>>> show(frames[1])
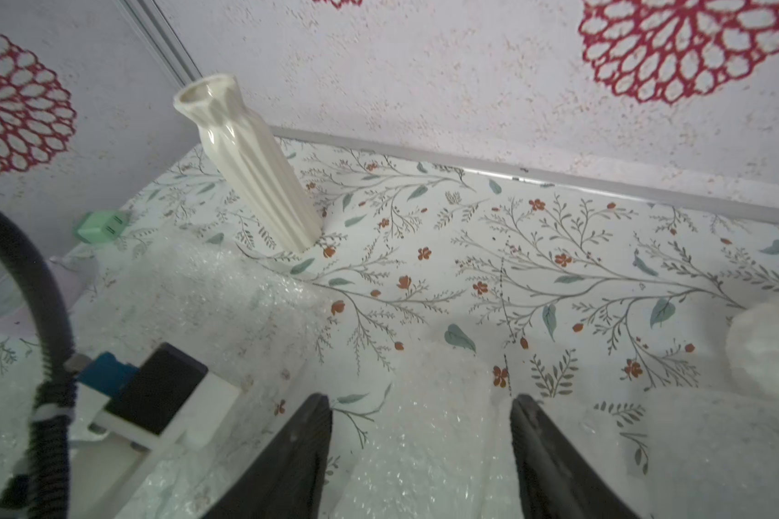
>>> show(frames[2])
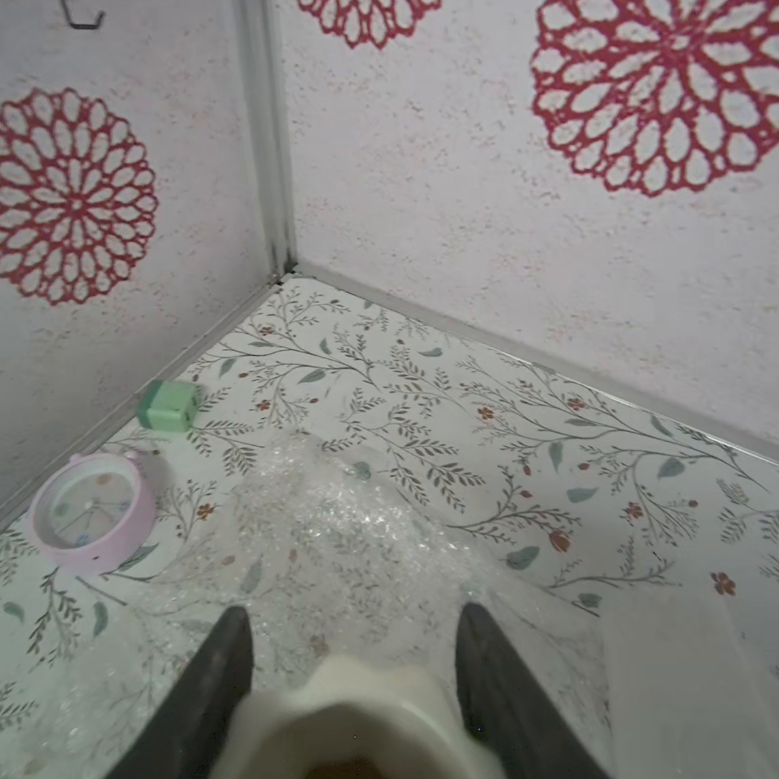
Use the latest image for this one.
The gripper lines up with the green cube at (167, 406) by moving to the left.
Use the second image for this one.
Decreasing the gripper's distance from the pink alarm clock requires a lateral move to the left.
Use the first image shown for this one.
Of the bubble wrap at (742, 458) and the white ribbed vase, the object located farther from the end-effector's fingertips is the white ribbed vase.
